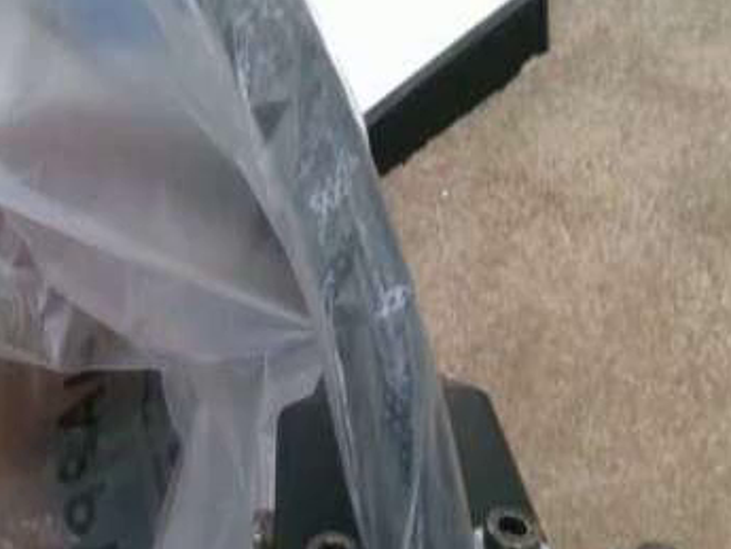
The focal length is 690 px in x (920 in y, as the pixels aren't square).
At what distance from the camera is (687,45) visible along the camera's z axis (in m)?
0.562

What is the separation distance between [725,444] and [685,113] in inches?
7.98

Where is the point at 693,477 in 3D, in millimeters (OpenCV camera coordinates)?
(186, 88, 404)

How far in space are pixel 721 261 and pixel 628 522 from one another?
150 mm

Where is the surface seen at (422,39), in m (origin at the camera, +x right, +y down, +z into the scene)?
(0.040, -0.129, 0.533)

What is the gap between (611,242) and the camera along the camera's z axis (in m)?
0.494

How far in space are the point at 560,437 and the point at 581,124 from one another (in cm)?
20.2

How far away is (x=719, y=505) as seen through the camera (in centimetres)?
39.3

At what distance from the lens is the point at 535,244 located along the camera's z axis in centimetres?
50.8

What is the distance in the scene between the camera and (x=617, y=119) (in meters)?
0.544

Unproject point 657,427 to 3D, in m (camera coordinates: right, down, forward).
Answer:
(0.173, 0.069, 0.423)

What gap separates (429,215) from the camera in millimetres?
544

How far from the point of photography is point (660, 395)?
0.433 meters

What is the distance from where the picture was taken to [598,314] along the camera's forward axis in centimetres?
47.0

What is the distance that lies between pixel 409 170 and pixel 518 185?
0.085m

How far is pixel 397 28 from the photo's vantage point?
51.7 cm

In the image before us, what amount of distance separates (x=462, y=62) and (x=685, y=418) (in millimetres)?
258

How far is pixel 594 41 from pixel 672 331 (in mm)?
217
